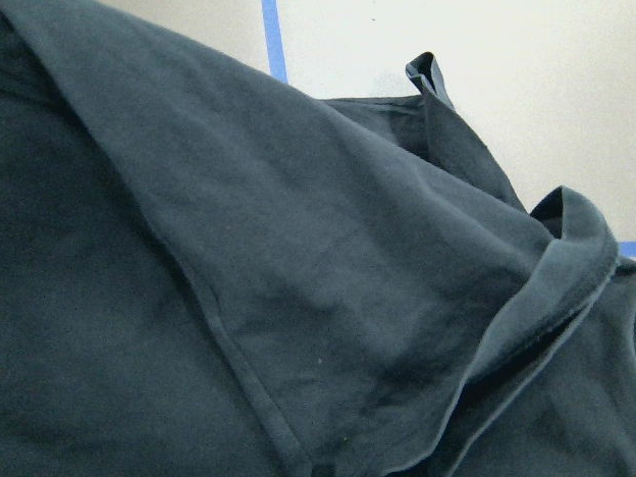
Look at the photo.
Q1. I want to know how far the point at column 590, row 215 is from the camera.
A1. around 17.8 cm

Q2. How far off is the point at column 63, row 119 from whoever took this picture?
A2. around 17.8 cm

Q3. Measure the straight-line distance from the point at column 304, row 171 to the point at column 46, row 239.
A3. around 10.5 cm

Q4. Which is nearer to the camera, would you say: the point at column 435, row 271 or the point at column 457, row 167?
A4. the point at column 435, row 271

